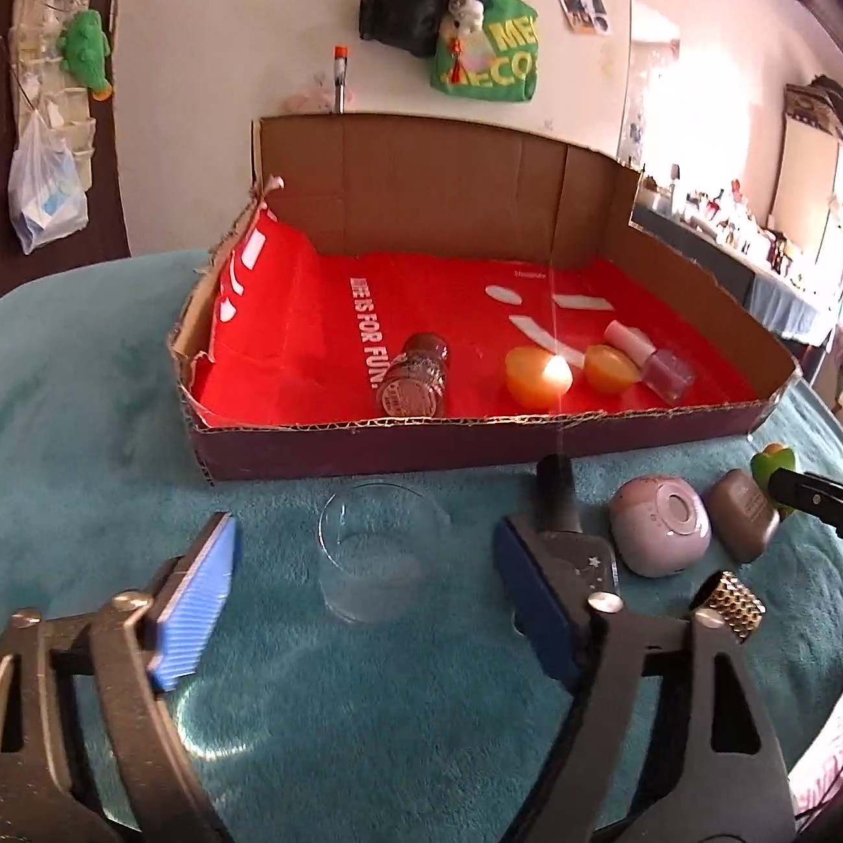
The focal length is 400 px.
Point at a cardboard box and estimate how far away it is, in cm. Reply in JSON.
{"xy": [498, 446], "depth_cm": 14.8}
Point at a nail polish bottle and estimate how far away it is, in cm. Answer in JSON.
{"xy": [667, 370], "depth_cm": 20.6}
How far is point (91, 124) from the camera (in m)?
0.638
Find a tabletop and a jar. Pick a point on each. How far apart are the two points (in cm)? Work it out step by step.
Tabletop: pixel (63, 421), depth ≈ 17.9 cm
Jar: pixel (414, 380), depth ≈ 16.7 cm
Gap in the image plane ≈ 19.1 cm
Depth gap = 17.9 − 16.7 = 1.2 cm
Distance = √(gap in the image plane² + depth gap²) = √(19.1² + 1.2²) = 19.1 cm
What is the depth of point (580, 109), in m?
0.936
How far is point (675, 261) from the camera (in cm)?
25.2
